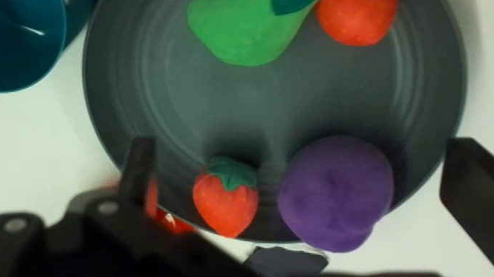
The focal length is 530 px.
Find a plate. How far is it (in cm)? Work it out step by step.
Position in the image: (265, 97)
Opposite edges: (95, 130), (451, 10)
Size in the image = √((451 - 95)² + (130 - 10)²) = 376 px
Actual size ≈ 25.1 cm
Distance = focal length · actual size / size in the image = 530 · 25.1 / 376 = 35.4 cm
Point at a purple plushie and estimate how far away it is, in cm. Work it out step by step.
Position in the image: (336, 192)
Opposite edges: (298, 237), (372, 145)
Size in the image = √((372 - 298)² + (237 - 145)²) = 118 px
Actual size ≈ 8.2 cm
Distance = focal length · actual size / size in the image = 530 · 8.2 / 118 = 36.8 cm
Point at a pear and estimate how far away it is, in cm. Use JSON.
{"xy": [251, 14], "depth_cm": 29.4}
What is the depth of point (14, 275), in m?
0.094
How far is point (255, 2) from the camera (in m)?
0.292
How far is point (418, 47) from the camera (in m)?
0.340
